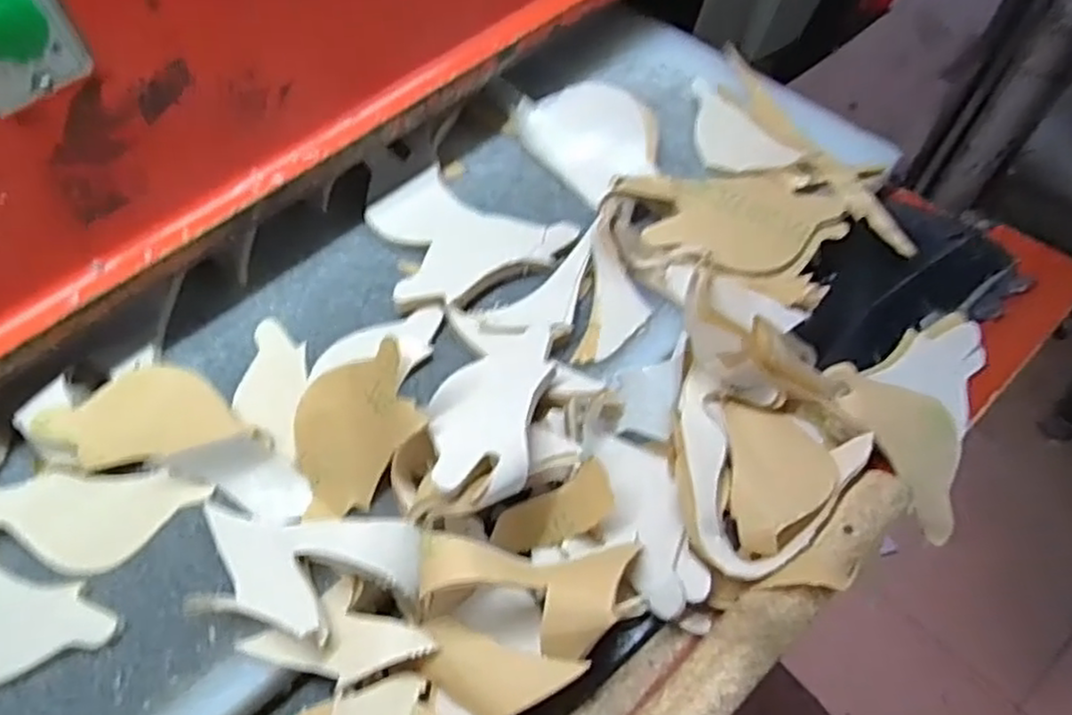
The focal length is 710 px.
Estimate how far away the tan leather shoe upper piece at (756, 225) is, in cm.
61.9
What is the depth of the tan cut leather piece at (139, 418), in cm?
54.0
